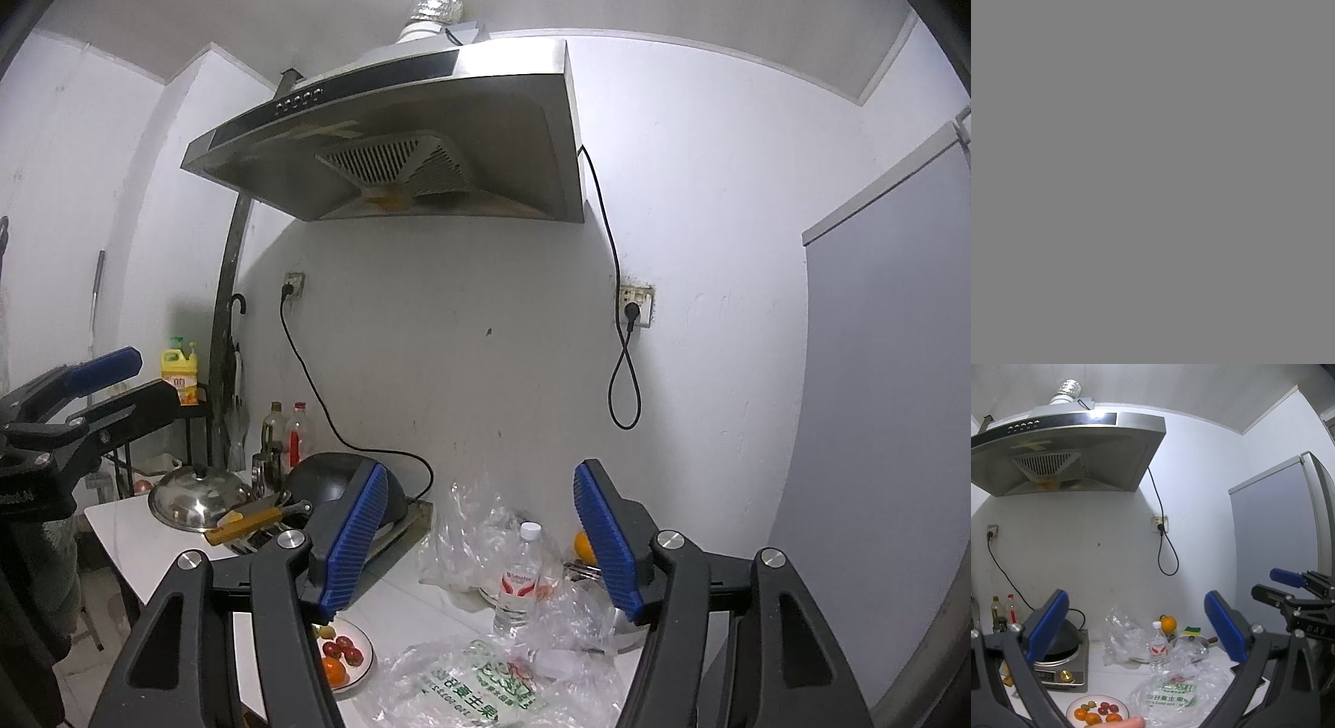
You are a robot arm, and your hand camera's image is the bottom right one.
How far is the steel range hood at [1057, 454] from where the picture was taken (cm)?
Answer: About 54.1 cm from the camera.
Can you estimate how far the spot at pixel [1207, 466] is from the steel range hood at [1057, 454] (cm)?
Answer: The distance is about 96.1 cm.
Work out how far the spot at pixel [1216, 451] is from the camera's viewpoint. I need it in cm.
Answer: I'd say 112.1 cm.
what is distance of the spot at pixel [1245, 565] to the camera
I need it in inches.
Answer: Roughly 30.0 in from the viewpoint.
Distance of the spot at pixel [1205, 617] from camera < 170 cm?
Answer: yep
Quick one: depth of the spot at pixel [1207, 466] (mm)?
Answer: About 1081 mm.
